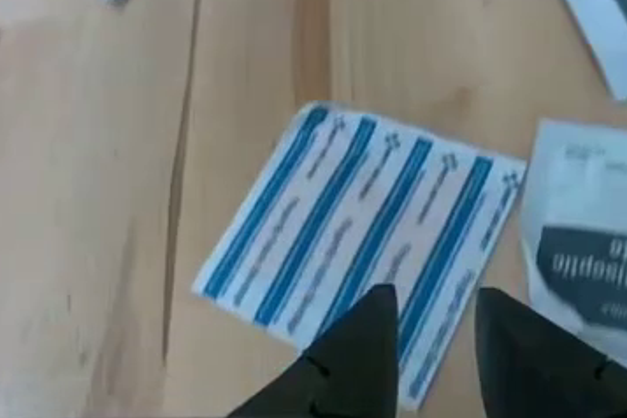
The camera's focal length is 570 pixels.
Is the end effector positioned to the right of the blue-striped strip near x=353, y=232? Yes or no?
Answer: yes
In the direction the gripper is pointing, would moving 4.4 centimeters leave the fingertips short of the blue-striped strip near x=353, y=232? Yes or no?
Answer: no
